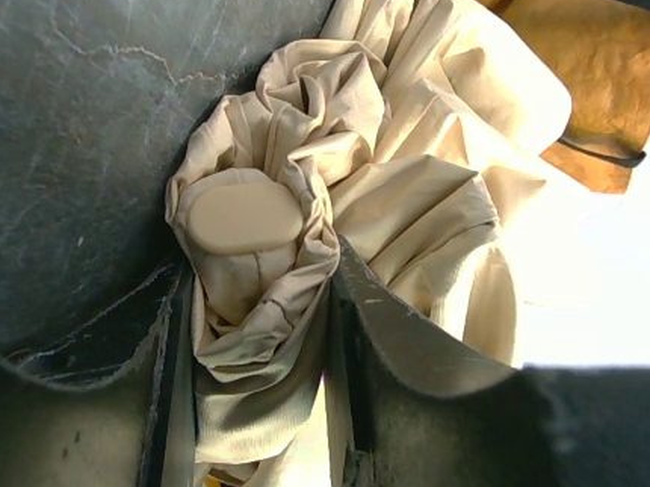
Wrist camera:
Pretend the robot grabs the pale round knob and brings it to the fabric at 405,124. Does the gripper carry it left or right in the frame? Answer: right
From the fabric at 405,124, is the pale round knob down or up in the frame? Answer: down
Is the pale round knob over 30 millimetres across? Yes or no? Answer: No
